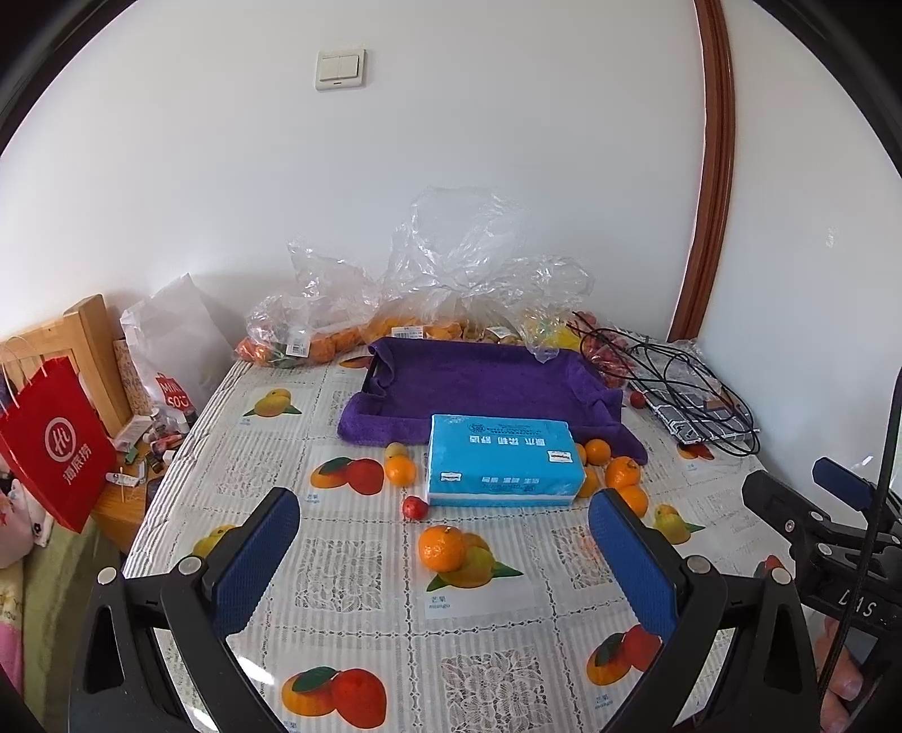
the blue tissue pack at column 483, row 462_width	0.093m
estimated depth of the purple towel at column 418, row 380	0.522m
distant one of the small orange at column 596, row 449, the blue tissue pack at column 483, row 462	the small orange
